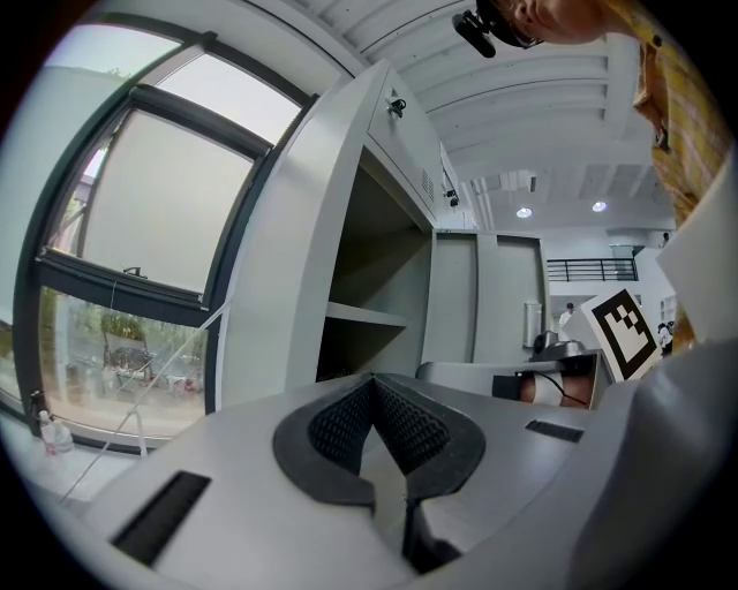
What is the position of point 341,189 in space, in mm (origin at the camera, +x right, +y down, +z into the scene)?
(-30, -111, 168)

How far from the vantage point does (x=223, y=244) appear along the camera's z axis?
57.8 cm

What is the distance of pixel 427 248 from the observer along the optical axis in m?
0.397

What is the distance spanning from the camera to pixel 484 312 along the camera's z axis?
307mm

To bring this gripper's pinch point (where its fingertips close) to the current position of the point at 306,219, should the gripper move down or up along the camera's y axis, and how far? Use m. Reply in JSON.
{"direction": "up", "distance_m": 0.129}

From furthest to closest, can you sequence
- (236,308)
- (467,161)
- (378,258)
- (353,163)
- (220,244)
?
1. (467,161)
2. (220,244)
3. (378,258)
4. (236,308)
5. (353,163)

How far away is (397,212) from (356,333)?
0.331m

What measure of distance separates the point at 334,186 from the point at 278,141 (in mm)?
1029

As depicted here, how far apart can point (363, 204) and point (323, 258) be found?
252 mm

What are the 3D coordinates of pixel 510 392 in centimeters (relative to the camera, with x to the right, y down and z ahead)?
(8.6, 6.1, 8.1)

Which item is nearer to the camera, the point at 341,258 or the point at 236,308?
the point at 236,308

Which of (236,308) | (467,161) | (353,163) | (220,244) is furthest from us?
(467,161)

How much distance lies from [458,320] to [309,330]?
30.1 centimetres

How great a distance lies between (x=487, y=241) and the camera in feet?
1.077

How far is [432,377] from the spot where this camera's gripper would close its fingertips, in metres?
0.043

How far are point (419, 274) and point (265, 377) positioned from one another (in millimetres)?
356

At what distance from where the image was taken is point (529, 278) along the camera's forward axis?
0.294m

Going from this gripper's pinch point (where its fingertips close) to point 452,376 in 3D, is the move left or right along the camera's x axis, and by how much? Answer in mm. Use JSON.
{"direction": "right", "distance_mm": 51}

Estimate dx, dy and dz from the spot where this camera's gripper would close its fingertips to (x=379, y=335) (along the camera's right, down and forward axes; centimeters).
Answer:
(1.7, 5.3, 32.1)

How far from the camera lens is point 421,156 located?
34.6 cm

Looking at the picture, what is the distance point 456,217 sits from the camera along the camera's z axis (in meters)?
0.555

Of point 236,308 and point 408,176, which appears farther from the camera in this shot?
point 236,308

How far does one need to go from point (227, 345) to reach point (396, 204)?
511mm

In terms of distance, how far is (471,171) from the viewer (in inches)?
54.92

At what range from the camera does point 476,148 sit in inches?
51.72

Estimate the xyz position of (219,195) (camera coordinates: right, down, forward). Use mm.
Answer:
(-701, -460, 596)

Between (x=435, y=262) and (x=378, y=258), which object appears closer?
(x=435, y=262)
